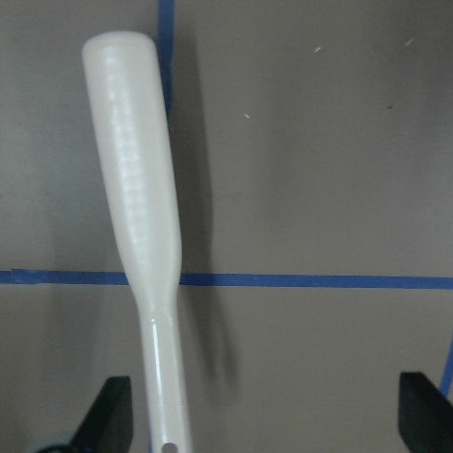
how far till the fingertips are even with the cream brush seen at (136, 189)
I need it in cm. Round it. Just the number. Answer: 9
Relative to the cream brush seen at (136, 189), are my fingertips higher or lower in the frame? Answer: lower
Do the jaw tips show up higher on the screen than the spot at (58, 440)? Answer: yes
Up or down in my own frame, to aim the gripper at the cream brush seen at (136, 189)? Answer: up
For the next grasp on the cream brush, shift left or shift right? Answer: left
